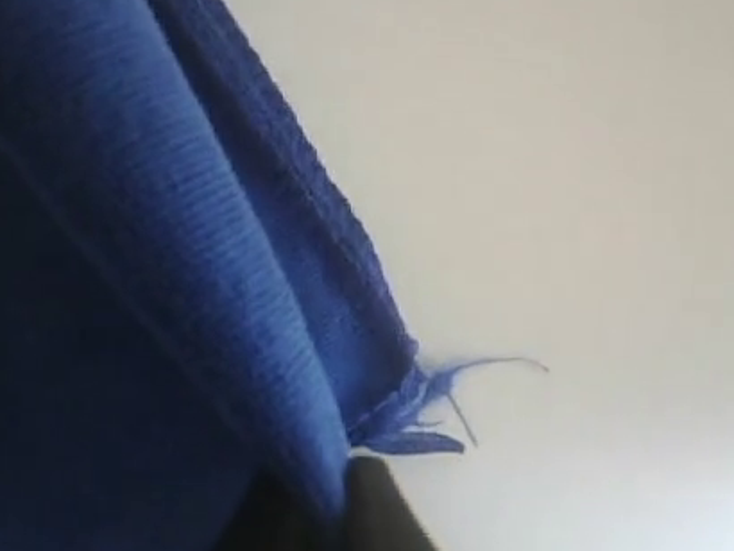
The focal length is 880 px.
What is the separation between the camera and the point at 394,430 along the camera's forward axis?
7.35 inches

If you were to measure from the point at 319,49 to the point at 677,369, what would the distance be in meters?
0.123

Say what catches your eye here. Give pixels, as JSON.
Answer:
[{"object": "loose thread", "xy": [444, 378]}]

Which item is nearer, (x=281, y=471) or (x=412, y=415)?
(x=281, y=471)

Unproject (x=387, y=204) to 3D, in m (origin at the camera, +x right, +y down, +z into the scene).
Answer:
(0.005, -0.016, 0.200)

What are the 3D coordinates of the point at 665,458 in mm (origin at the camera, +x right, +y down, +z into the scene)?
(74, 46, 224)

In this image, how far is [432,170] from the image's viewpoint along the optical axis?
0.687 feet

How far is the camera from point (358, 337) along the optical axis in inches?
7.25

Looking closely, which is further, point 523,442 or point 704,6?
point 704,6

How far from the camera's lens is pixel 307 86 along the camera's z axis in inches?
7.76

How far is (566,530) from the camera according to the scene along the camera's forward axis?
204 millimetres

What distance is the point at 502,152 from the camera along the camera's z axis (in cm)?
22.2

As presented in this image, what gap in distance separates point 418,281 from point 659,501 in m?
0.083

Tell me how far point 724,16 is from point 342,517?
23.7 centimetres

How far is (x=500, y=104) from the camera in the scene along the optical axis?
225 millimetres

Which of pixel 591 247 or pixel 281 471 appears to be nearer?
pixel 281 471

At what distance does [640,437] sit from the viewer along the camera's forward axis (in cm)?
22.2

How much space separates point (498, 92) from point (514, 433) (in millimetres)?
86
